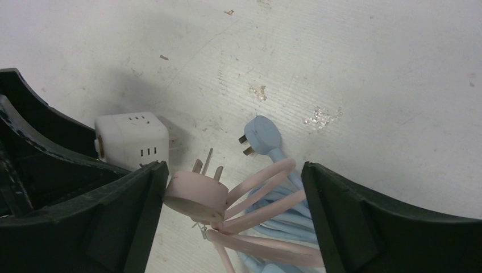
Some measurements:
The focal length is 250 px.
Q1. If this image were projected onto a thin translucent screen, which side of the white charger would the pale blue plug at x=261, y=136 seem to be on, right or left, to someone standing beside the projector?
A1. right

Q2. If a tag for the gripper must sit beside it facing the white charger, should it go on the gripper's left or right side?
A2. left

